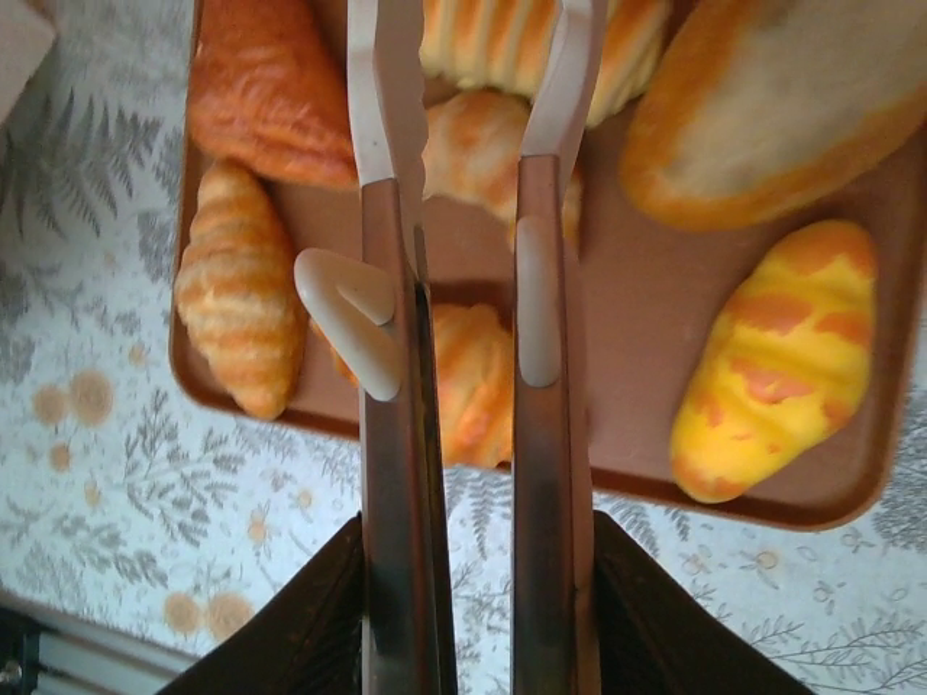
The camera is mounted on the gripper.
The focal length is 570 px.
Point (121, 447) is 0 mm above the table.
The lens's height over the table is 285 mm.
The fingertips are 195 mm off the table.
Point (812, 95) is 60 mm above the table.
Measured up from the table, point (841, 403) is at 37 mm.
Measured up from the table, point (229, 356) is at 41 mm.
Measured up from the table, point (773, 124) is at 57 mm.
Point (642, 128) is 37 mm above the table.
